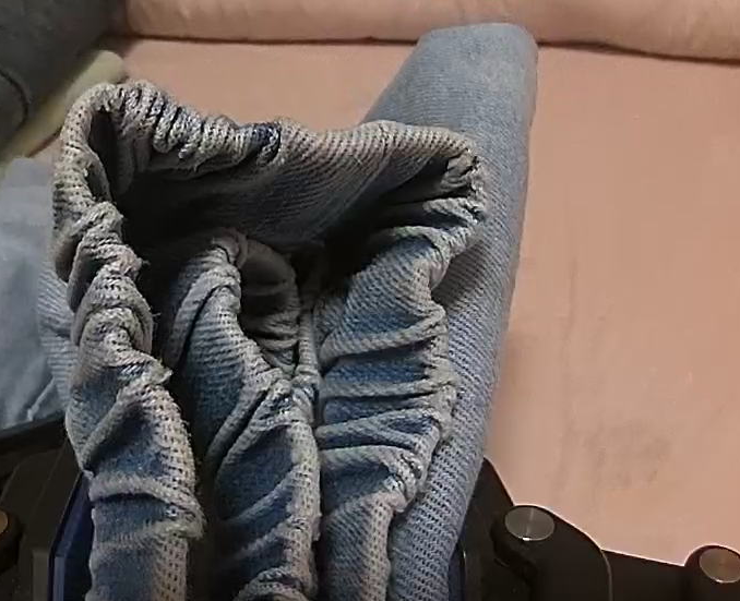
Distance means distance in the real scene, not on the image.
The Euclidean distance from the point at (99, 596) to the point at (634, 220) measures 27.0 centimetres.
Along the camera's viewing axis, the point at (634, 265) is 26.8 centimetres out.
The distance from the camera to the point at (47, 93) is 36.7 centimetres.
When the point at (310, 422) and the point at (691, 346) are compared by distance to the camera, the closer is the point at (310, 422).
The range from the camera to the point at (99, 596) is 7.6 centimetres.
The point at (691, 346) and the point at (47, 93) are 37.6 centimetres apart.
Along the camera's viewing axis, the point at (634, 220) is 28.6 centimetres out.
